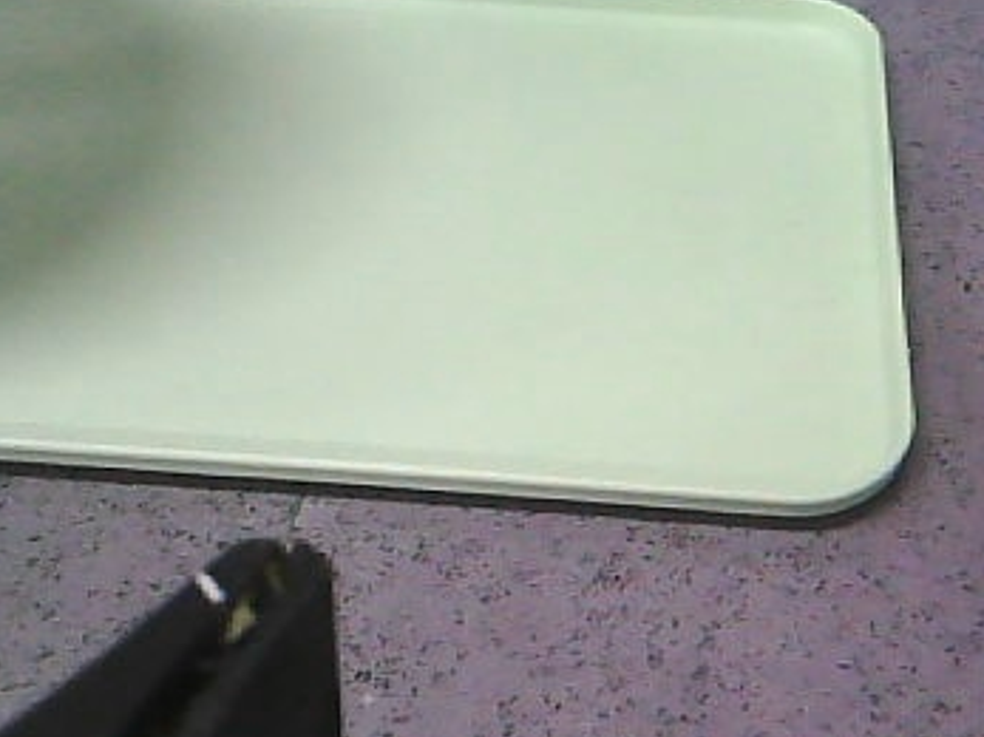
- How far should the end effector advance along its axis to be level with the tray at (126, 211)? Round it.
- Roughly 13 inches.
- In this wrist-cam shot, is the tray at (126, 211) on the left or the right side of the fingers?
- Left.
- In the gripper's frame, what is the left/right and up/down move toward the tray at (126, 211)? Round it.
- Left 7 inches, down 3 inches.
